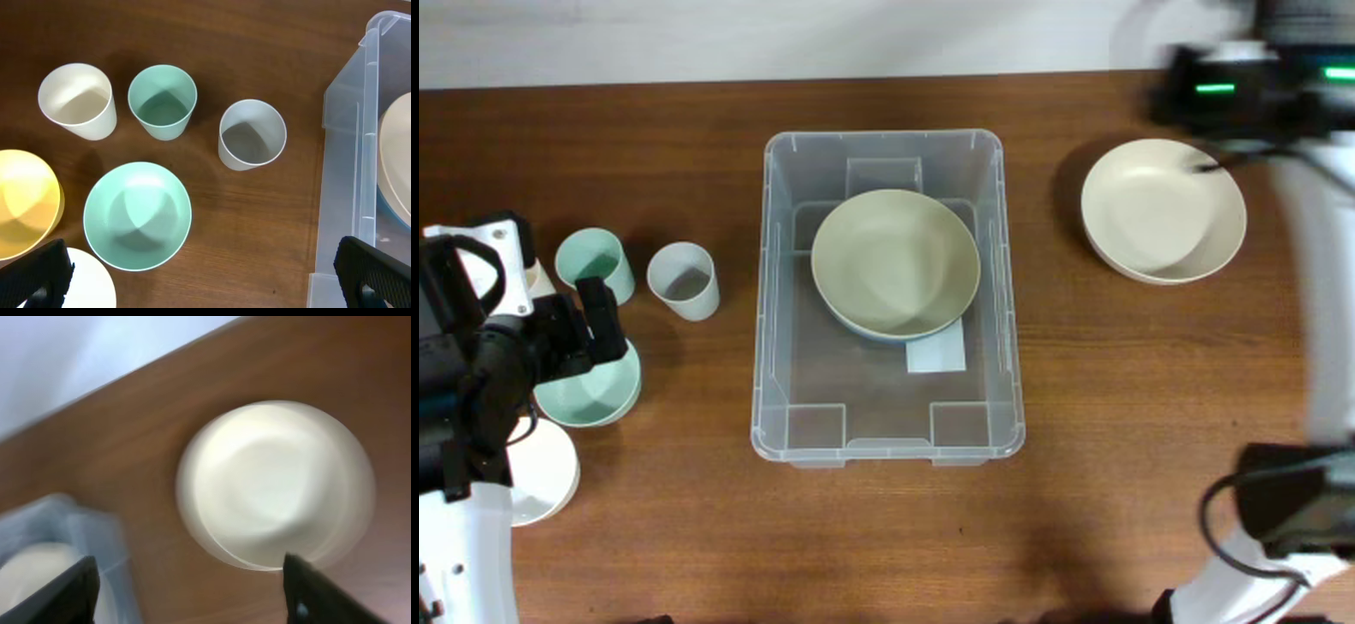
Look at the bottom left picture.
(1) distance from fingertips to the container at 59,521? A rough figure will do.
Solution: Approx. 40 centimeters
